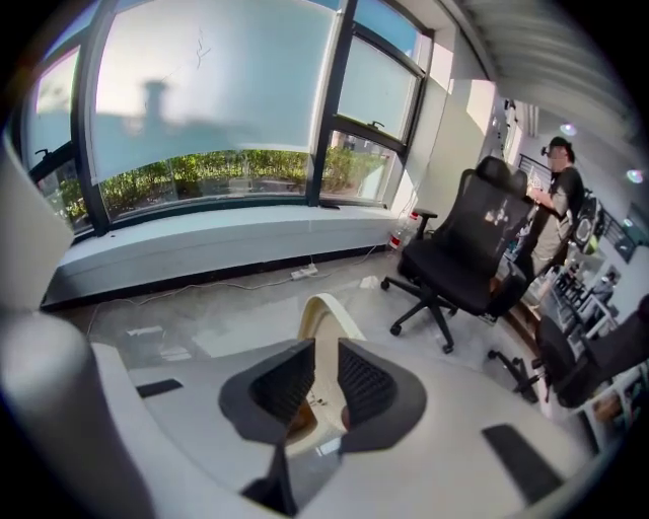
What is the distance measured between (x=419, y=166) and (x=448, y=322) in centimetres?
134.7

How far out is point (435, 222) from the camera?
110.9 cm

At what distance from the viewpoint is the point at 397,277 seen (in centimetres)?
123.1

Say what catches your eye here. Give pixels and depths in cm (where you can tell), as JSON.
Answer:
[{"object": "black office chair", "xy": [461, 253], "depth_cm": 77.0}, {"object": "standing person", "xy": [559, 193]}]

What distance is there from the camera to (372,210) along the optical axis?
1393mm

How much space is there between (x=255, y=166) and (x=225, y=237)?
1.811 feet

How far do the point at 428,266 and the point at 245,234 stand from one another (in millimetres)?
977

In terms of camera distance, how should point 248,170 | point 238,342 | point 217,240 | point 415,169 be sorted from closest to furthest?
point 238,342
point 217,240
point 248,170
point 415,169

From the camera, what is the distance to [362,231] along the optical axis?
1.231 metres

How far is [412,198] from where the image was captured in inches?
49.42

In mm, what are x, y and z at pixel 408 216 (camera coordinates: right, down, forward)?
(737, -405, 1235)

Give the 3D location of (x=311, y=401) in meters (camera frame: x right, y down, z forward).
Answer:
(-0.028, 0.291, 0.250)

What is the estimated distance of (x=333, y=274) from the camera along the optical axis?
113.6cm

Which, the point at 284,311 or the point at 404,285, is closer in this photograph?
the point at 284,311

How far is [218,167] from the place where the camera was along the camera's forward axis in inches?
31.43

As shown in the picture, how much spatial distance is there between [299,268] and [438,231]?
102.2 centimetres

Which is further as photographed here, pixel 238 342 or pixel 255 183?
pixel 255 183

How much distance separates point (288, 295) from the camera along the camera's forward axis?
0.915 metres
